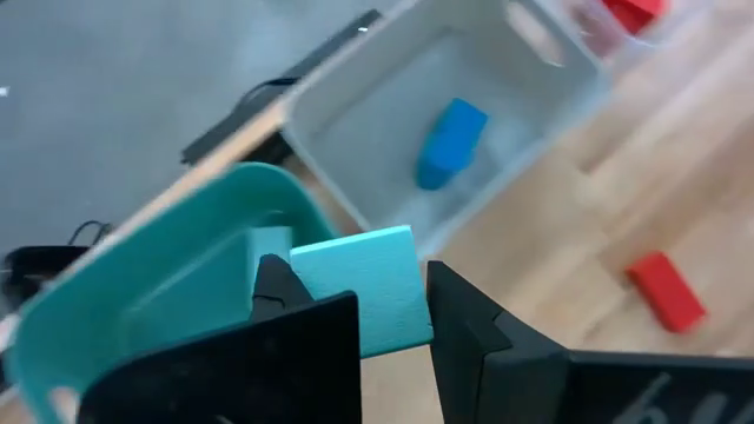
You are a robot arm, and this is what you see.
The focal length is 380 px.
The real width of the blue block @ (445, 157) is roughly 3.3 cm.
From one end to the other, the blue block @ (445, 157) is roughly 7.2 cm.
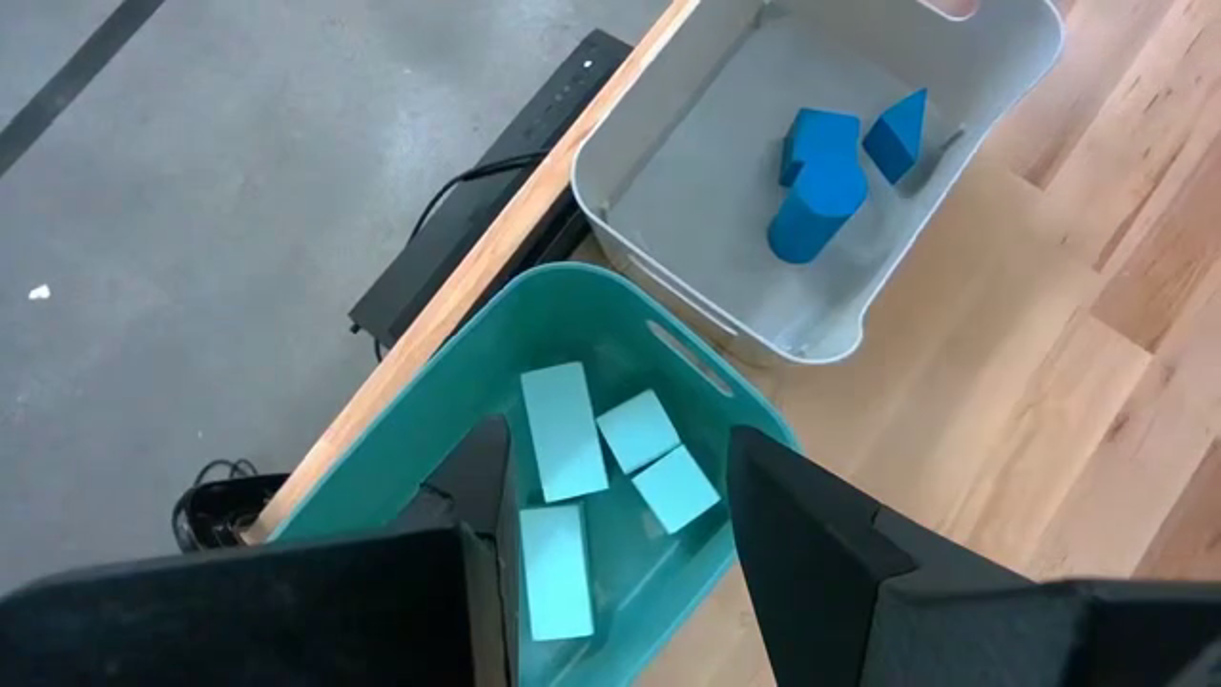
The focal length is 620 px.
The real width of the light teal block @ (565, 445) is roughly 2.9 cm.
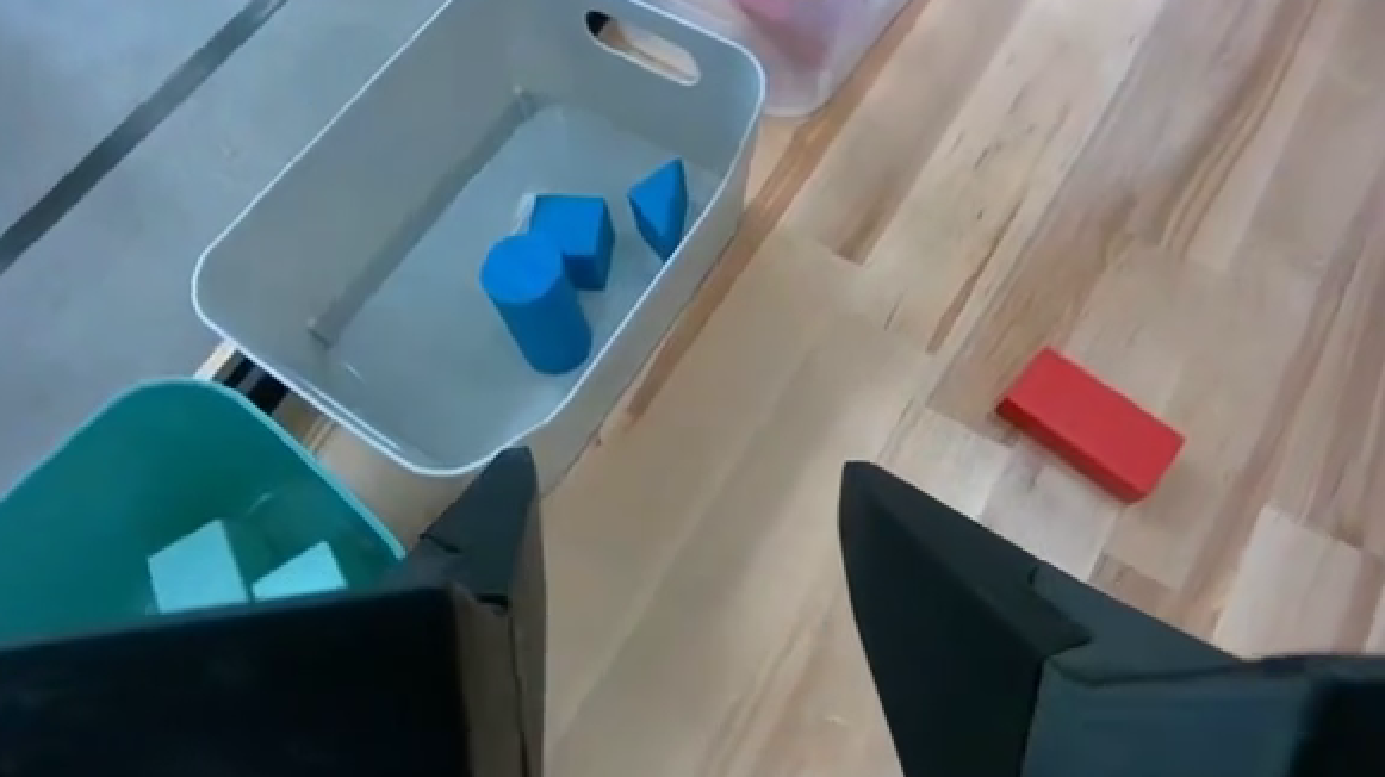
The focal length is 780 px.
The real width of the red bar block @ (1064, 406) is roughly 3.2 cm.
